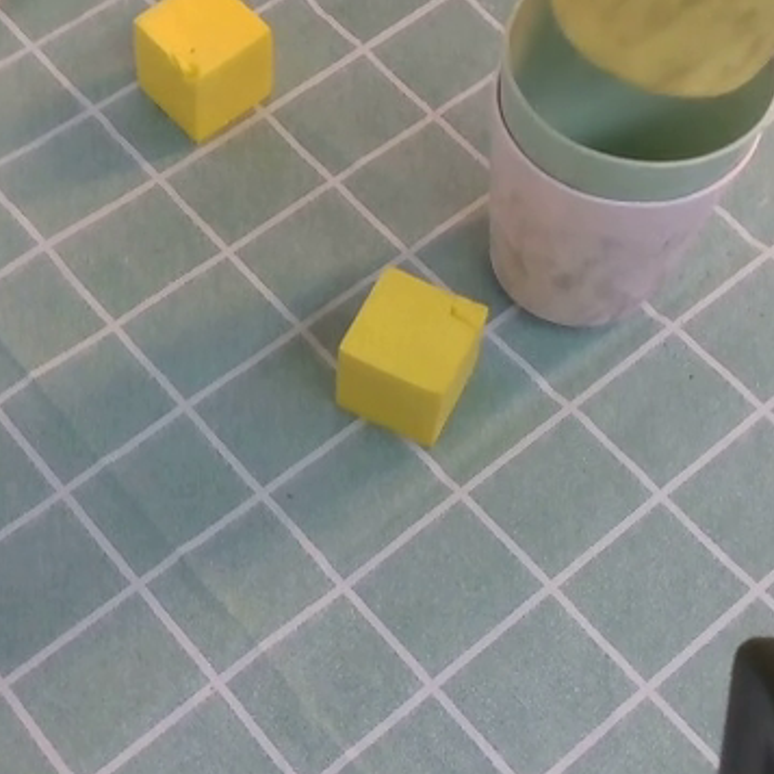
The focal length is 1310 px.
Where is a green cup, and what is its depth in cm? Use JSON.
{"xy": [618, 142], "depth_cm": 36.9}
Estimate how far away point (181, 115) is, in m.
0.47
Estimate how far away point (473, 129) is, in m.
0.48
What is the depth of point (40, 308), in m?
0.44
